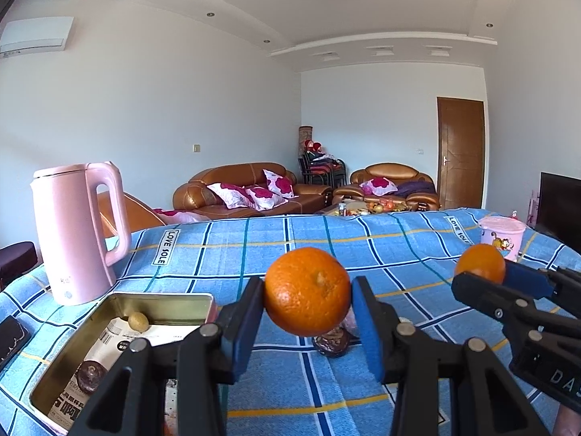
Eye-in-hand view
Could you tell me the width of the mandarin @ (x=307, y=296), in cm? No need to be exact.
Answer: My estimate is 4 cm.
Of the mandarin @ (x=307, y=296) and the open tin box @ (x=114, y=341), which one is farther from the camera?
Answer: The open tin box lies farther out.
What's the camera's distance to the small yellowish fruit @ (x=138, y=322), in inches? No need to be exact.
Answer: Somewhere near 9 in.
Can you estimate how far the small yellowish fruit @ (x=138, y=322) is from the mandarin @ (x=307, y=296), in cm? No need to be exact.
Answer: That's roughly 24 cm.
